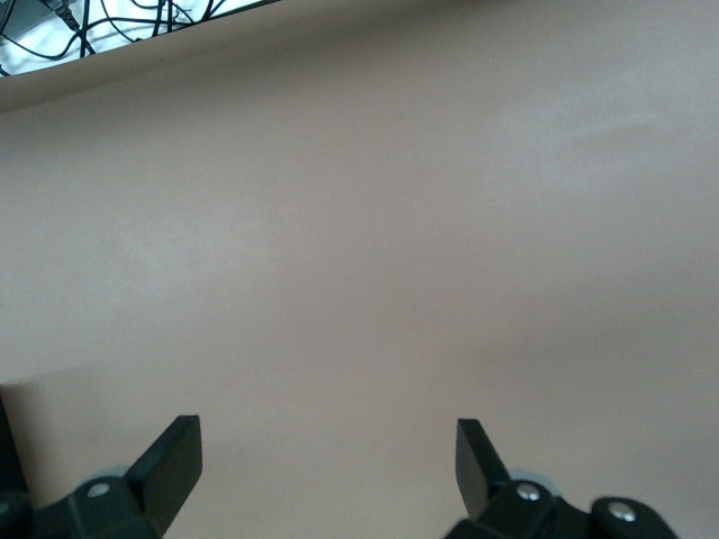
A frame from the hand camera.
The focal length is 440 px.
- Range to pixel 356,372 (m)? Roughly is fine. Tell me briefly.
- That's 0.62 m.
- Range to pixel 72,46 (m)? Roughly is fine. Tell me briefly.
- That's 0.61 m.
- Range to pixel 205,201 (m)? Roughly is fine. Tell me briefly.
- That's 0.61 m.
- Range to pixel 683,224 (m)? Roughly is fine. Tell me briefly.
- That's 0.60 m.
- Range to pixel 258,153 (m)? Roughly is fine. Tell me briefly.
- That's 0.61 m.
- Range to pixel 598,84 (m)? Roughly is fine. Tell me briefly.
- That's 0.59 m.
